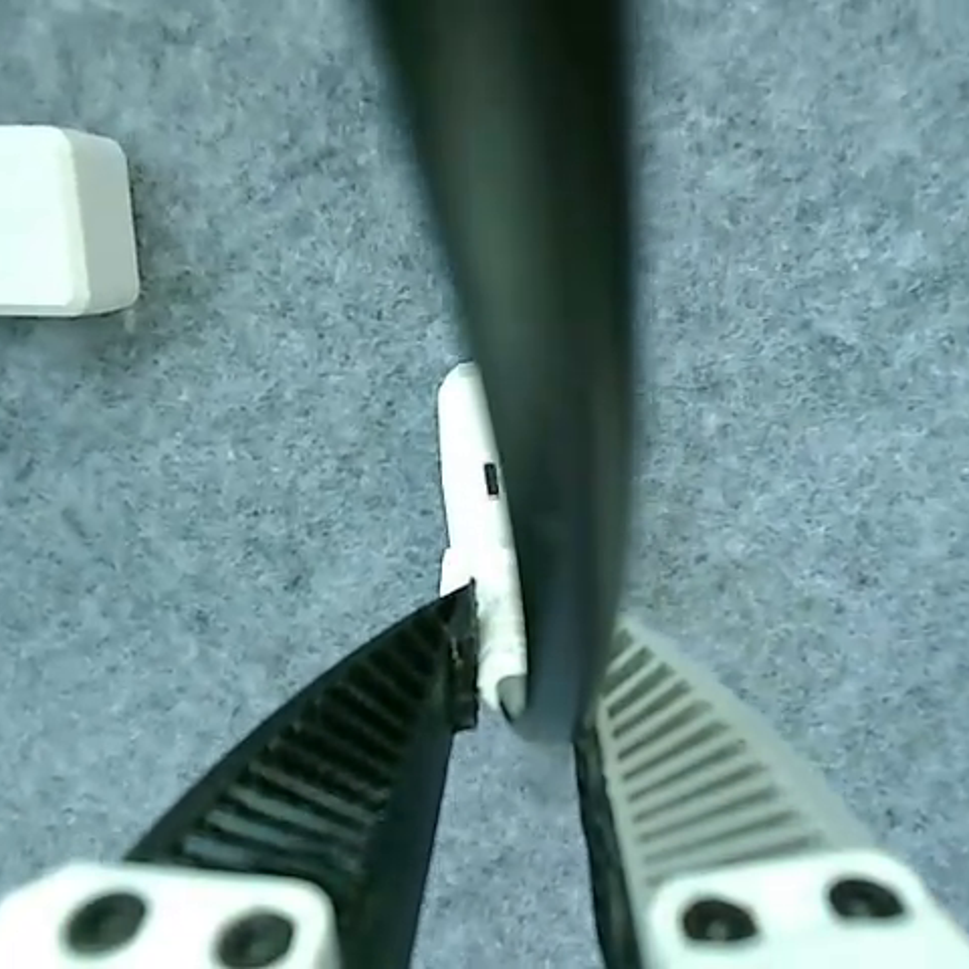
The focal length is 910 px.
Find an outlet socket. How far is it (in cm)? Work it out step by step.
Location: (5, 225)
Edge pixels: (16, 126), (16, 315)
Size in the image = 315 - 126 = 189 px
Actual size ~ 2.9 cm
Depth = focal length * actual size / size in the image = 910 * 2.9 / 189 = 14.0 cm
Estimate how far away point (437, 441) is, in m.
0.174
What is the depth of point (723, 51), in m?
0.148
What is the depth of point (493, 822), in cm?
20.3
